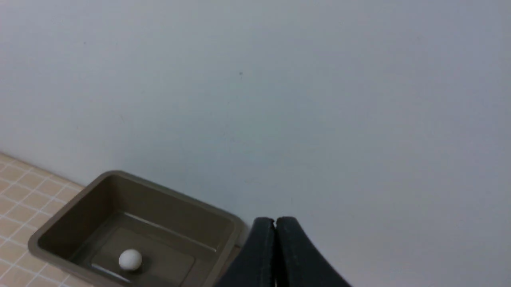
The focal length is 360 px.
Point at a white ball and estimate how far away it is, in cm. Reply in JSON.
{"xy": [130, 258], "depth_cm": 64.7}
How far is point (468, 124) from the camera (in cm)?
41.5
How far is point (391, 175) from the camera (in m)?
0.50
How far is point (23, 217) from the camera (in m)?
0.71
